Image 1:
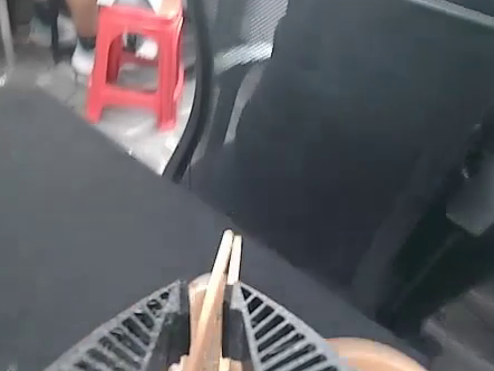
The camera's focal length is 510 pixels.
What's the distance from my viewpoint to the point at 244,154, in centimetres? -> 78.1
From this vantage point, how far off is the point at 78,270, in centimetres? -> 42.4
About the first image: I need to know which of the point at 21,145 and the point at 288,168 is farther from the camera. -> point at 288,168
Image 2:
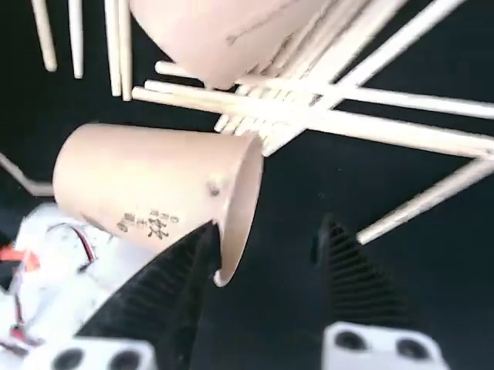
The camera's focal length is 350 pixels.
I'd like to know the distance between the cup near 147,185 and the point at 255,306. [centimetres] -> 15.5
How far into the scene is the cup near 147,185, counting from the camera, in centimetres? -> 15.0
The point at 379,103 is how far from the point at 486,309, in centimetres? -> 17.8
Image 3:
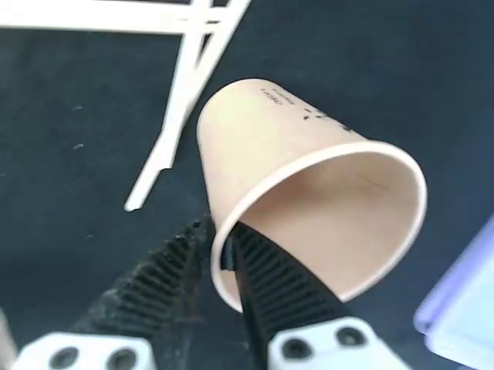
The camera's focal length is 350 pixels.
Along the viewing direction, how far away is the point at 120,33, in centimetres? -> 17.1
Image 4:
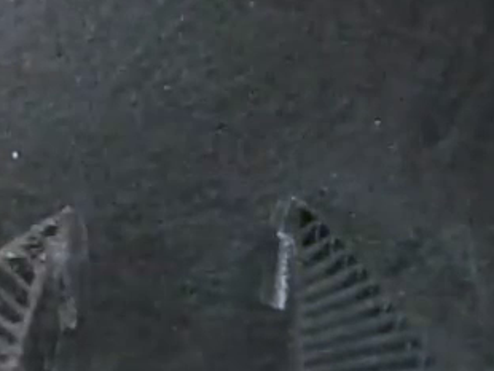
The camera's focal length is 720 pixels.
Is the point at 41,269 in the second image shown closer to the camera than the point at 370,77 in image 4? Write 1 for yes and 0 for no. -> 0
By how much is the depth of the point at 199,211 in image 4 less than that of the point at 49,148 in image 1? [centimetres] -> 39.3
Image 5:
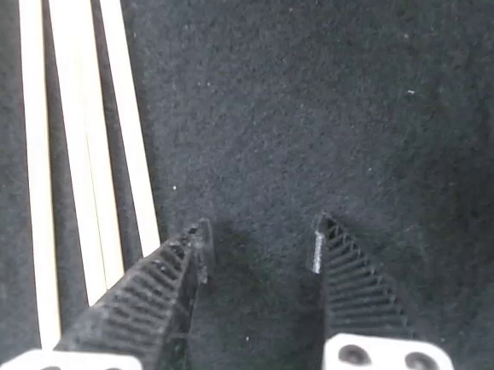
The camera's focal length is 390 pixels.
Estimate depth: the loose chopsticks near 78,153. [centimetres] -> 12.9
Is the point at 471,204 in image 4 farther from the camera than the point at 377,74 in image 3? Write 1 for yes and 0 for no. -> 0
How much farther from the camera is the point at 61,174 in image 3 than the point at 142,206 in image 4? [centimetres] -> 5.6
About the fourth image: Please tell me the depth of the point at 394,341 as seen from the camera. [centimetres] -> 10.1
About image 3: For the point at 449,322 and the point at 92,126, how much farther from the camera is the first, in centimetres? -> 12.9
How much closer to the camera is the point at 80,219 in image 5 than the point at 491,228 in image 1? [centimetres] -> 66.3
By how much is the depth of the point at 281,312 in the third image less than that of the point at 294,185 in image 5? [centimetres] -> 4.7
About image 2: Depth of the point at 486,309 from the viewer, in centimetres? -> 24.8
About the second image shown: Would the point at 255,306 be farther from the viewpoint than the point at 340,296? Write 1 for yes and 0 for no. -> 1
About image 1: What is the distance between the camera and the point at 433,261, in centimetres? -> 84.9
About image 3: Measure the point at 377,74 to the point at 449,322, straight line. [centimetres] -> 24.4
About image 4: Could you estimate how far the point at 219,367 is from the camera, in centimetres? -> 14.2
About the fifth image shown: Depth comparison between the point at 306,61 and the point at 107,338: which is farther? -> point at 306,61
